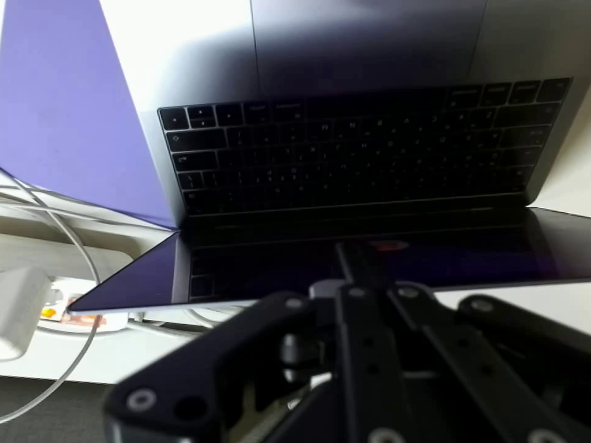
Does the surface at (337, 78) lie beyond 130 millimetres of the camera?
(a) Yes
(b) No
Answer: a
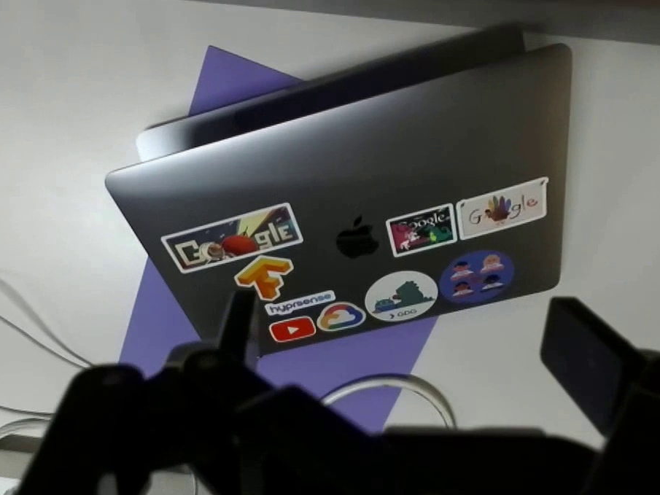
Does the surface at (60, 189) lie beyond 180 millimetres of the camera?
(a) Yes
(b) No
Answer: a
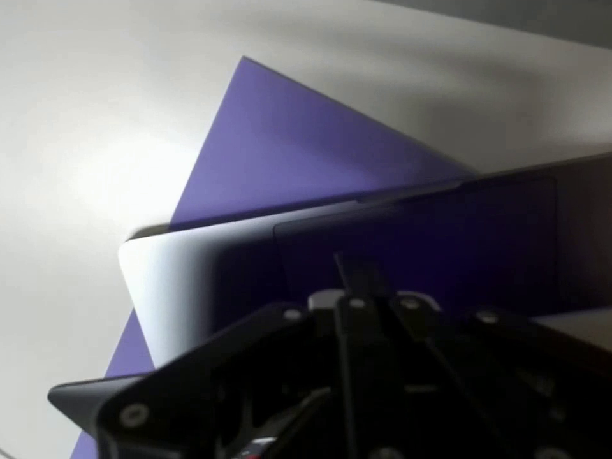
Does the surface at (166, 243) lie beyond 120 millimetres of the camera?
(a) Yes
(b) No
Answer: a
